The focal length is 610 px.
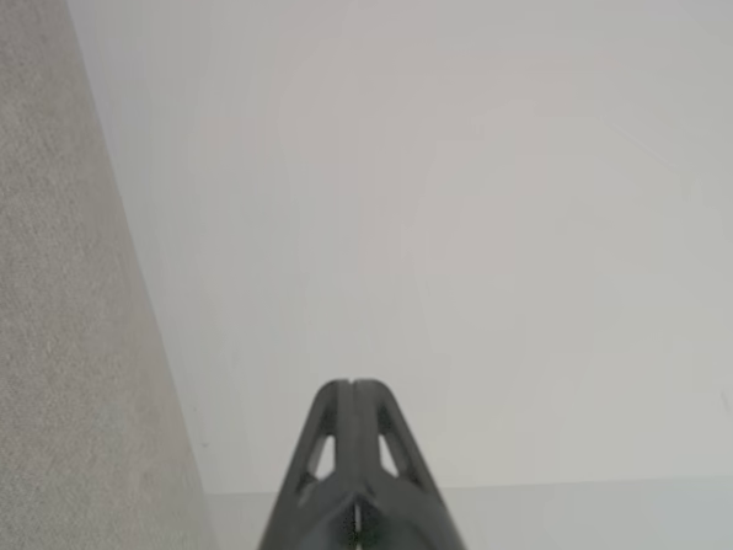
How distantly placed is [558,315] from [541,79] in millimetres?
243

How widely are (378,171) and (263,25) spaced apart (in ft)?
0.502

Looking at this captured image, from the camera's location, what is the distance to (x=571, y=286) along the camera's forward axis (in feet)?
1.983

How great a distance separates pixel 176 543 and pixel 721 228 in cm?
54.0

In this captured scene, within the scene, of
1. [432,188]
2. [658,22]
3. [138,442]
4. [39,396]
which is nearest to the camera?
[39,396]

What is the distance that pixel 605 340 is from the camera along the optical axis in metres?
0.639

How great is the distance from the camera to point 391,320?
24.94 inches

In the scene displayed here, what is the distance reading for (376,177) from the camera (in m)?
0.551

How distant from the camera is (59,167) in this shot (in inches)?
11.51

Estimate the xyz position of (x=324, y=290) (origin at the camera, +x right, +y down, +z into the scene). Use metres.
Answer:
(-0.045, 0.016, 0.617)

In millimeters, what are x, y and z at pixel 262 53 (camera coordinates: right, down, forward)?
(-86, -181, 498)

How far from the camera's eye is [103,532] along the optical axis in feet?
1.008

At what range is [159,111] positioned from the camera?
1.725 ft

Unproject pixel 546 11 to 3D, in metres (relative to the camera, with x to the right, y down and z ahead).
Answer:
(0.135, -0.199, 0.465)

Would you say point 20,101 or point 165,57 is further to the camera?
point 165,57

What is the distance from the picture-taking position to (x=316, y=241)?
1.926ft

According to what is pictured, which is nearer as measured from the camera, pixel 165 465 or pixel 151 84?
pixel 165 465

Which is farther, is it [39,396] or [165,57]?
[165,57]

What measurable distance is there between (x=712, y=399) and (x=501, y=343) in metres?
0.260

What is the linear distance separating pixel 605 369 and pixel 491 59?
14.24 inches

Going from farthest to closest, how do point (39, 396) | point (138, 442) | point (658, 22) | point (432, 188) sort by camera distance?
point (432, 188), point (658, 22), point (138, 442), point (39, 396)

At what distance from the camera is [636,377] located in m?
0.666

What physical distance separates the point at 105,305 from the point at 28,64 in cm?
12.9
